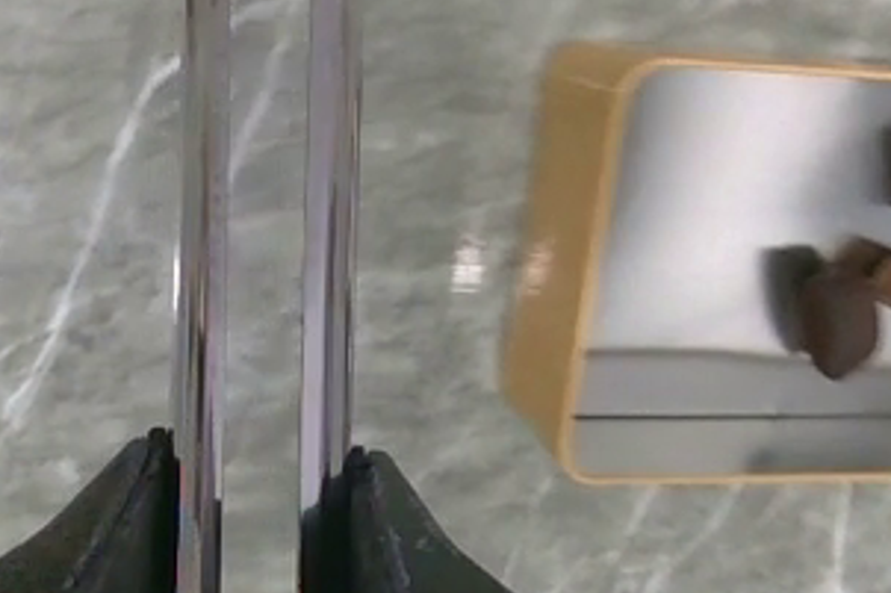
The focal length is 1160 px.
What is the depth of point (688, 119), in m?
0.337
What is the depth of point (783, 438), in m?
0.380
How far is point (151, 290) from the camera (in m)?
0.325
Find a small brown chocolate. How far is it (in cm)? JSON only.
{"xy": [836, 308], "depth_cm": 34.4}
